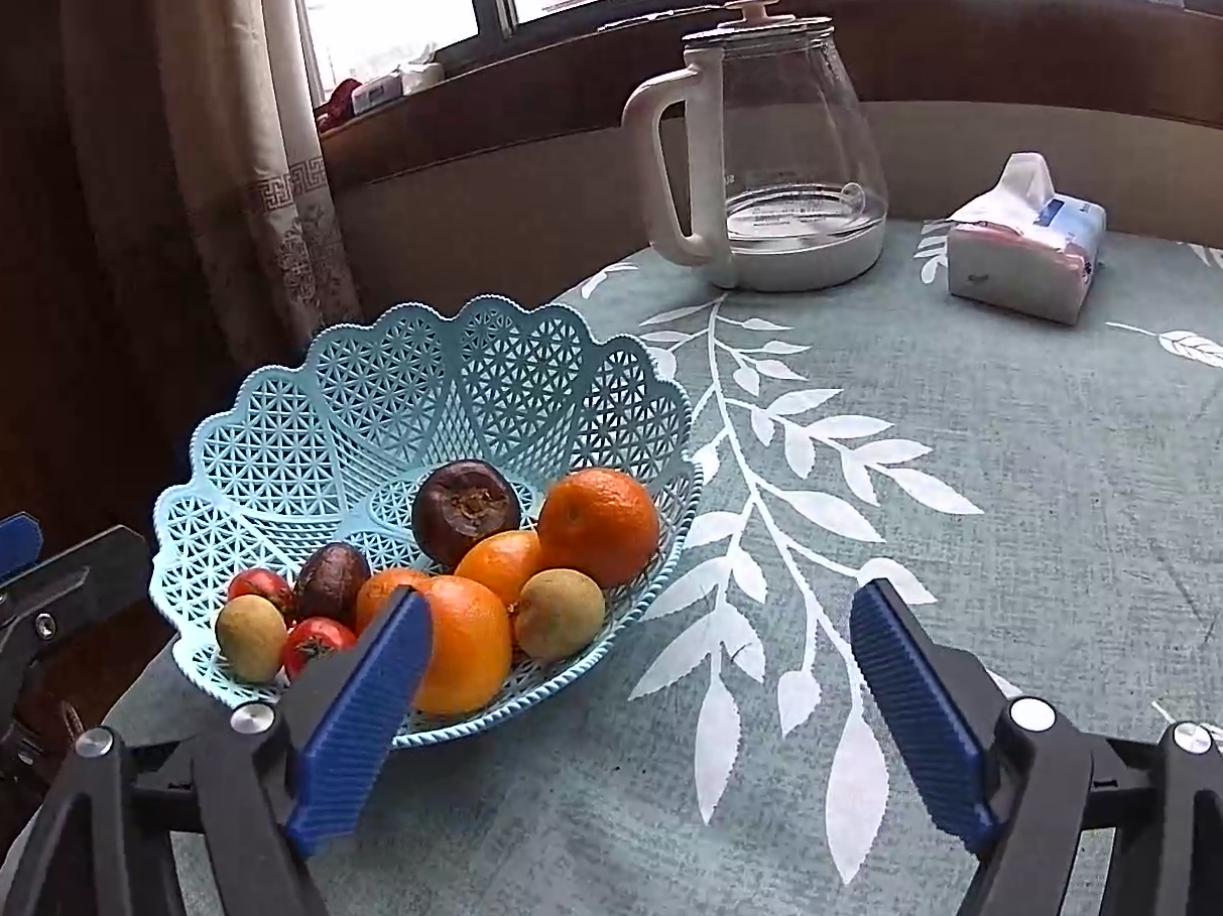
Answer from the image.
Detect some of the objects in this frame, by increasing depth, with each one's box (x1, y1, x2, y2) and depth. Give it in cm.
1. orange fruit: [413, 575, 513, 715]; 15.5 cm
2. brown round fruit: [215, 594, 287, 684]; 15.9 cm
3. red tomato: [281, 617, 357, 681]; 16.3 cm
4. brown round fruit: [513, 569, 606, 662]; 17.0 cm
5. orange fruit: [352, 567, 434, 636]; 18.3 cm
6. orange fruit: [537, 468, 658, 587]; 18.6 cm
7. red tomato: [226, 567, 294, 623]; 18.8 cm
8. dark brown fruit: [294, 542, 371, 625]; 18.8 cm
9. orange fruit: [455, 530, 545, 606]; 19.8 cm
10. dark brown fruit: [412, 460, 520, 570]; 22.7 cm
11. blue plastic fruit basket: [150, 296, 702, 748]; 27.6 cm
12. tissue pack: [947, 152, 1106, 325]; 31.3 cm

